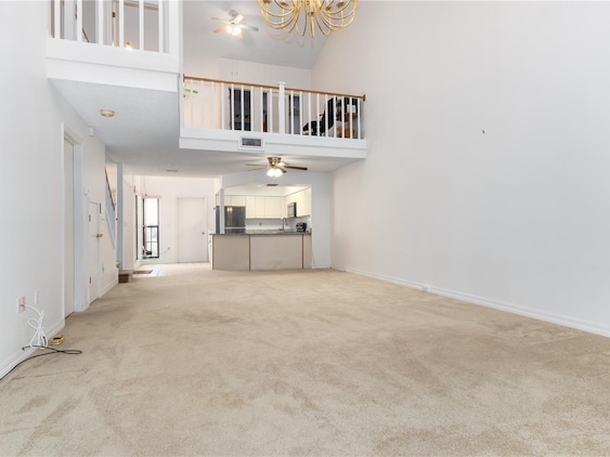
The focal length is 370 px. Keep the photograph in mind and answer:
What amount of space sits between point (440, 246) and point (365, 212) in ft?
7.05

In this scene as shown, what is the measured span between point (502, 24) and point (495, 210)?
6.32 feet

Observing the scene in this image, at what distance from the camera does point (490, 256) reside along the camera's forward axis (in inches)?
155

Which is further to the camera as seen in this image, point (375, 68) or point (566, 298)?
point (375, 68)

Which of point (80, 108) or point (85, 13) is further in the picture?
point (85, 13)

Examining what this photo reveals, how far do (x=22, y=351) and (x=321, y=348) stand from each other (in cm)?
206

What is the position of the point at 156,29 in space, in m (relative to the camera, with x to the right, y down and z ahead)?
(-3.23, -4.34, 8.07)

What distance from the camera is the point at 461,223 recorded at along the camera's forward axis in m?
4.36

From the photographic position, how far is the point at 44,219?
306 centimetres

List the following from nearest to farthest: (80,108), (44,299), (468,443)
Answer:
(468,443)
(44,299)
(80,108)

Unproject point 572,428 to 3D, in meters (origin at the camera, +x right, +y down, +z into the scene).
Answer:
(1.17, 0.87, 1.58)

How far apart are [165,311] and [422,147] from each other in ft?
12.7

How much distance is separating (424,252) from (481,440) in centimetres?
370

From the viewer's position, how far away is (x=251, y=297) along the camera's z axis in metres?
4.86

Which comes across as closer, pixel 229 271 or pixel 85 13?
pixel 85 13

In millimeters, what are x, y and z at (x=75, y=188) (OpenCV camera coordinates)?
(-2545, -438, 4121)

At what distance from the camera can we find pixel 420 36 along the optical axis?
16.6 feet

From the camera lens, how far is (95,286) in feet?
16.0

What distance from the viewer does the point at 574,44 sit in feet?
10.00

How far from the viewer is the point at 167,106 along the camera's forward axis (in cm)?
396

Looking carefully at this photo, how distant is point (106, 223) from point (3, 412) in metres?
3.97

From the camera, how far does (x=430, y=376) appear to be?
7.05 feet

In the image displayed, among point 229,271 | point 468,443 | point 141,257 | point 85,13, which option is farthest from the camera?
point 141,257
